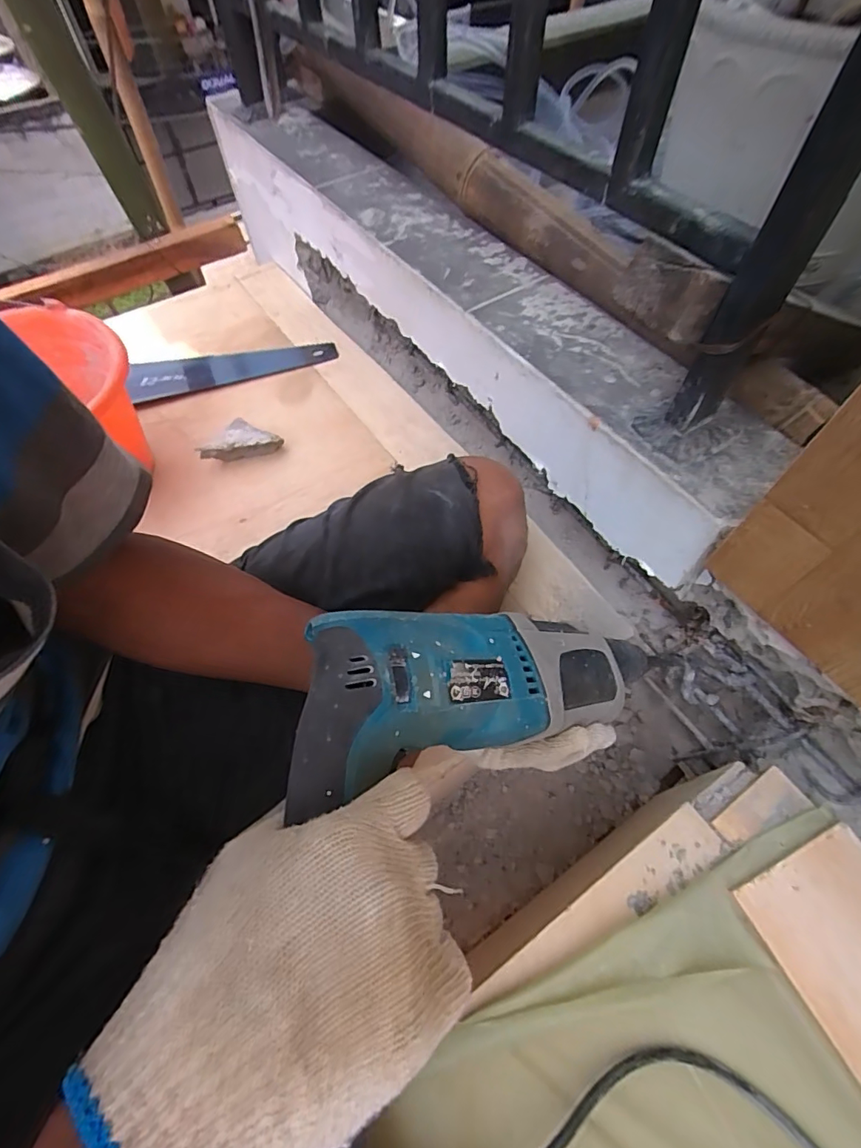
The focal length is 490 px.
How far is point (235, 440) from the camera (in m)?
0.634
